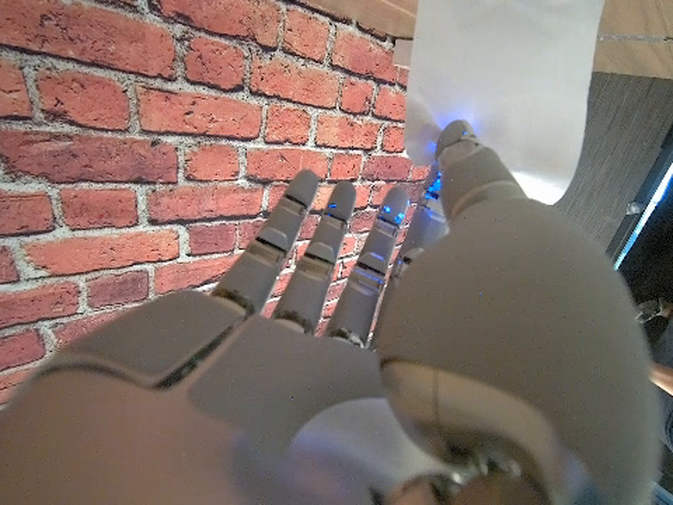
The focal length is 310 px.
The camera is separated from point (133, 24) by 16.7 inches.
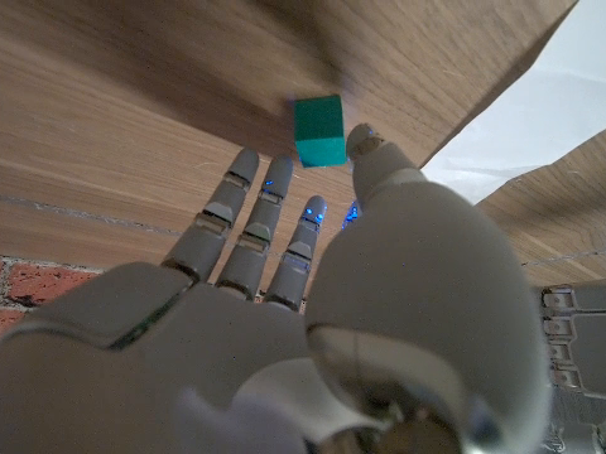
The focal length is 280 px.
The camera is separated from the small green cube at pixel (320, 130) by 6.0 inches.
